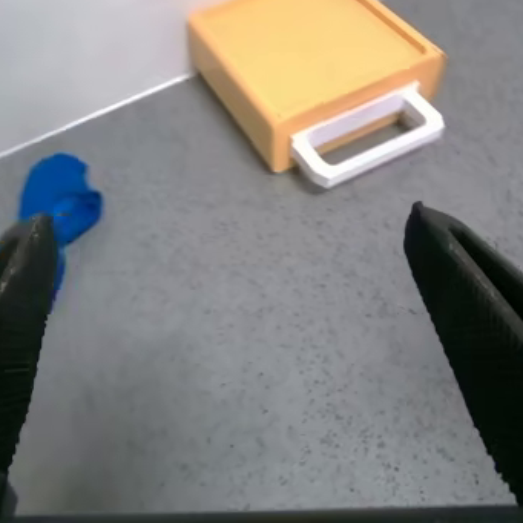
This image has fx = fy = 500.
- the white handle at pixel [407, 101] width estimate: 0.064 m
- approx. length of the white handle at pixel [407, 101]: 0.147 m
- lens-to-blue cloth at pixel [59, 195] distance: 0.502 m
